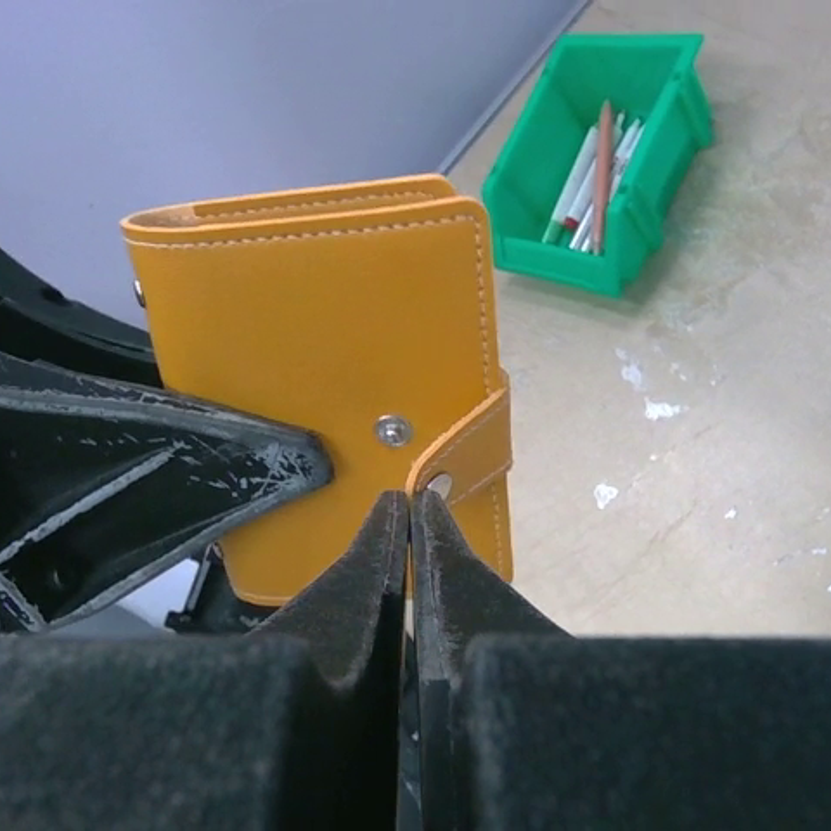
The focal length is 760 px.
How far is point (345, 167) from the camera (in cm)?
71.8
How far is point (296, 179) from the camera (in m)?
0.699
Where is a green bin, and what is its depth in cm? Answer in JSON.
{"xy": [631, 70], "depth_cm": 56.1}
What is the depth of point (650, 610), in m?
0.484
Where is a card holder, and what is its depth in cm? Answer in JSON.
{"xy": [319, 286], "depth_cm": 15.6}
